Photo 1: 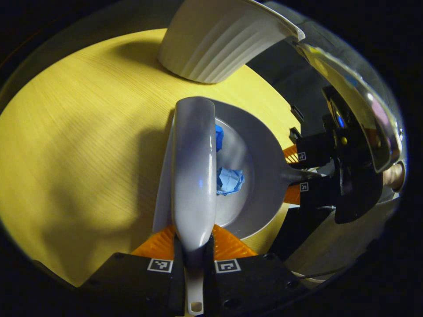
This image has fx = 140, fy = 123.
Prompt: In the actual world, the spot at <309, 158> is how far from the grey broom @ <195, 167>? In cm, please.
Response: ~17.0 cm.

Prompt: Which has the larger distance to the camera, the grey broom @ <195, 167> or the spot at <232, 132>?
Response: The spot at <232, 132>.

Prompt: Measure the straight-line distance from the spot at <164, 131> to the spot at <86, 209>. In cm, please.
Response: ~15.3 cm.

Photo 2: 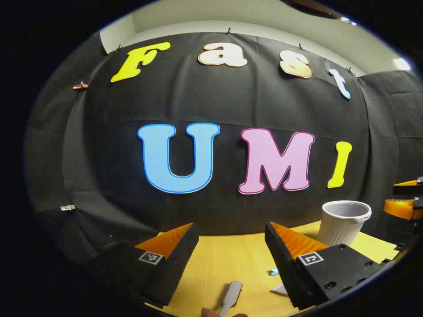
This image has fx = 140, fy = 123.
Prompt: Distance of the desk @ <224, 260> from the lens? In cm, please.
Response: ~42.9 cm.

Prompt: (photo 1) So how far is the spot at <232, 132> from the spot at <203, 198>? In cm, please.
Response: ~14.8 cm.

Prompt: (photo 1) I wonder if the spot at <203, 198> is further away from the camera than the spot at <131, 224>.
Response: Nope.

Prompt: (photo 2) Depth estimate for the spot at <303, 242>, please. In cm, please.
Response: ~7.4 cm.

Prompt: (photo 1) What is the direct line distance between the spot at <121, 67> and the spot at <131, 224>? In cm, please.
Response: ~28.4 cm.

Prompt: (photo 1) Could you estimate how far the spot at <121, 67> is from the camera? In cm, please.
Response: ~15.8 cm.

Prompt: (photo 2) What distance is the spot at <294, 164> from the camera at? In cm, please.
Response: ~49.3 cm.

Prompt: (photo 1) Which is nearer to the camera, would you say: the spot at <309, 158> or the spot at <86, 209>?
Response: The spot at <86, 209>.

